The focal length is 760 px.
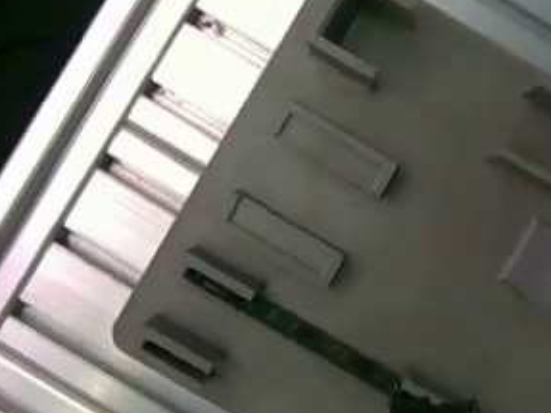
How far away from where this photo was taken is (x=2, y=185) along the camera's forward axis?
1.226 ft

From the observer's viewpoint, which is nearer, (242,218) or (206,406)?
(242,218)

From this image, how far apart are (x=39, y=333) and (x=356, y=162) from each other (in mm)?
170

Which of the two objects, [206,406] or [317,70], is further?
[206,406]

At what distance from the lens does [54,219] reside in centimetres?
37.1

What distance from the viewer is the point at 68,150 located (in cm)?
37.2

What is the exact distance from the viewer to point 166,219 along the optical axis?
0.37 meters

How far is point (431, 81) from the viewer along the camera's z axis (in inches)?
13.36

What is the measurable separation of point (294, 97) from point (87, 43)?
10.1 centimetres

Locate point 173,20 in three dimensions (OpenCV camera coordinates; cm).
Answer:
(-4.7, -8.7, 36.0)

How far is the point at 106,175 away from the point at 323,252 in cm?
10.9

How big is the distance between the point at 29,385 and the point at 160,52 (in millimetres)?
166

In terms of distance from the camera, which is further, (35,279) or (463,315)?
(35,279)

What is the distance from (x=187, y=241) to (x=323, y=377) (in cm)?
8.8

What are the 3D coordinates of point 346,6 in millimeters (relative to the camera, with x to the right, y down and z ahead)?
(30, -86, 319)

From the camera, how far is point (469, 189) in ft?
1.11

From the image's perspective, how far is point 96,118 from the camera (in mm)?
366

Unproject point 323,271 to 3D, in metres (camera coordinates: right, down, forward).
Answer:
(0.022, 0.028, 0.340)

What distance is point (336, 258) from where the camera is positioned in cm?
33.9

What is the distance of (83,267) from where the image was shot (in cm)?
37.3

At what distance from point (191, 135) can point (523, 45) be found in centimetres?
16.1
